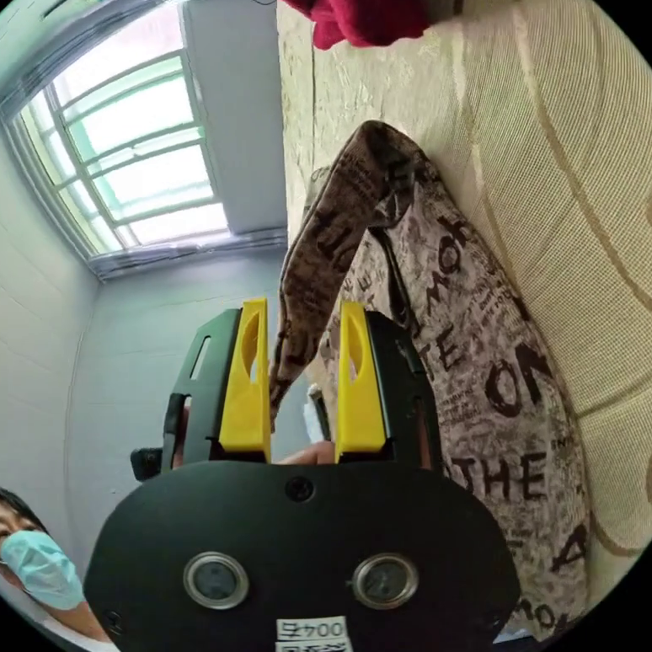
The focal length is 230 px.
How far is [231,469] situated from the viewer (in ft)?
0.158

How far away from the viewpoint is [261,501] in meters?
0.044

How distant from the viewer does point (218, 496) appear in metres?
0.043

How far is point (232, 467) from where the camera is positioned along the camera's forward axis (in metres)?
0.049
